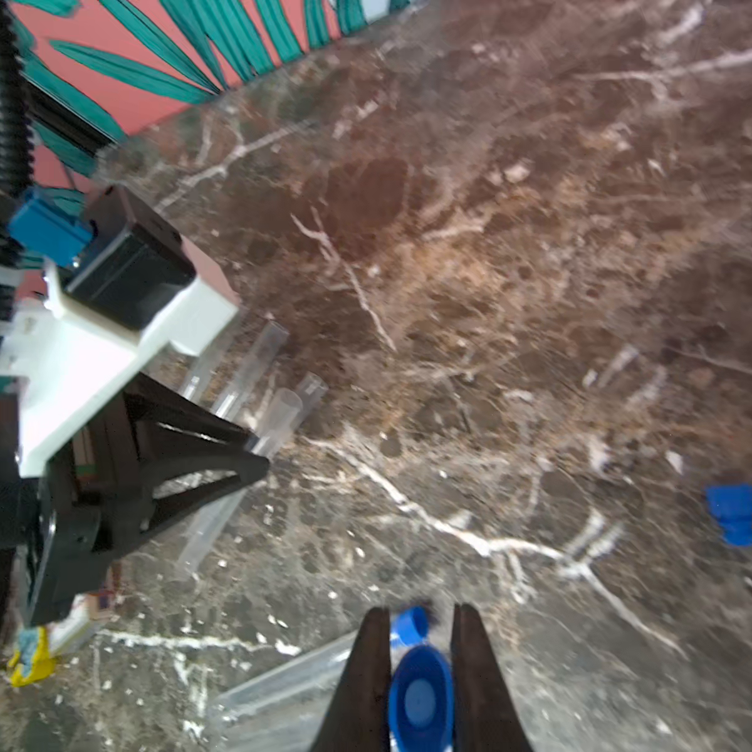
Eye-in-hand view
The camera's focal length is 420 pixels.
* **tool tip to the blue stopper at (420, 700):** 2 centimetres
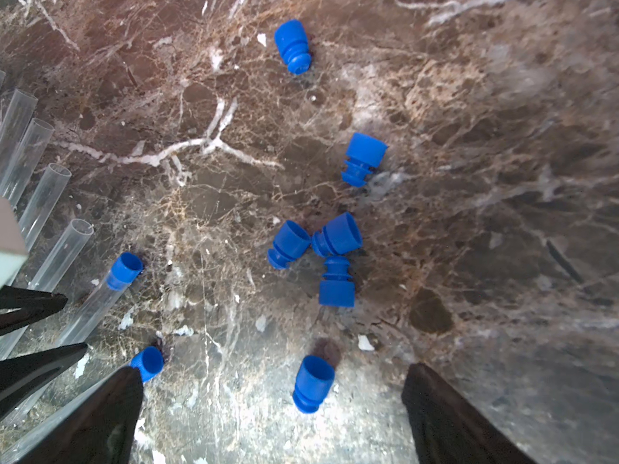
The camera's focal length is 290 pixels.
* **tool tip to the loose stopper at (313, 384):** 4 centimetres
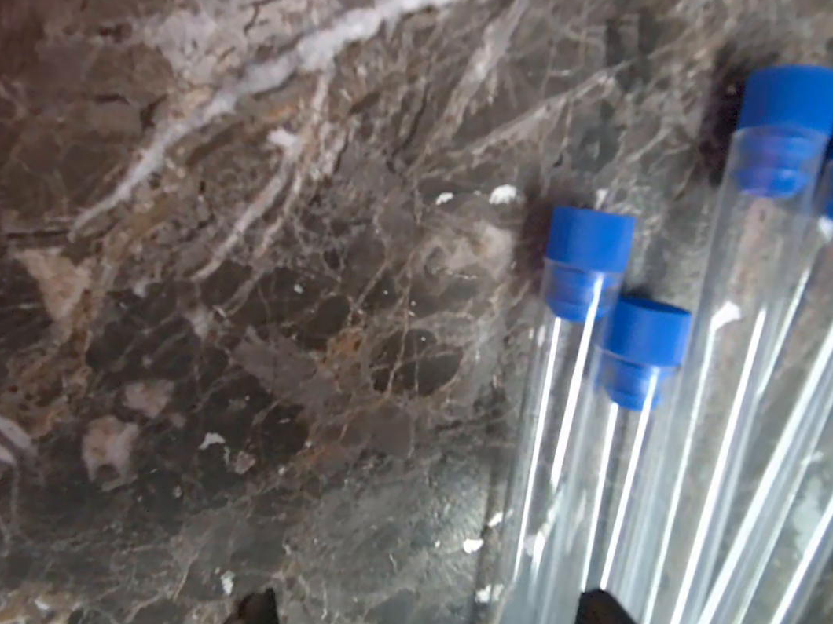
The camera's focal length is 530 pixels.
* **tool tip to the blue stopper at (787, 102):** 11 centimetres
